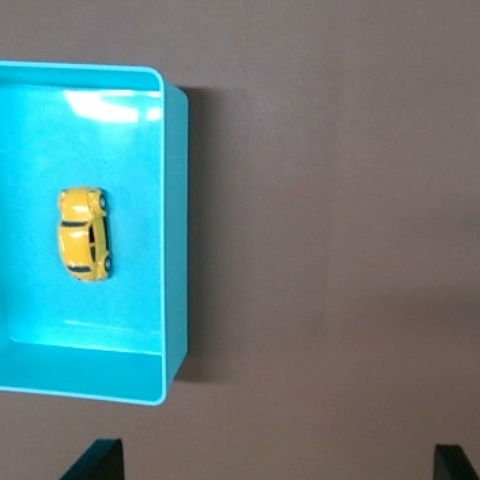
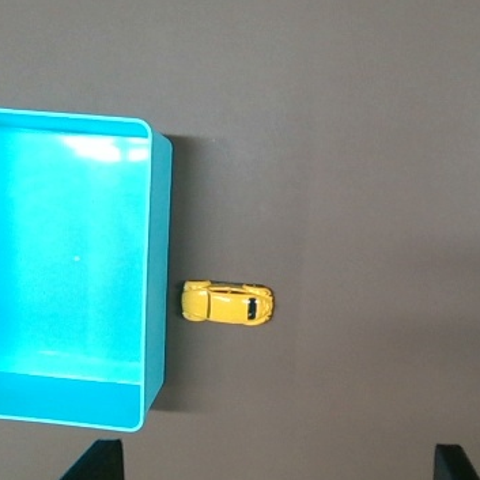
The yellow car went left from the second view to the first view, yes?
yes

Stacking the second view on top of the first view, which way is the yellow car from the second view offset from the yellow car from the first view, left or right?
right

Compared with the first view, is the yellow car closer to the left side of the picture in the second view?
no

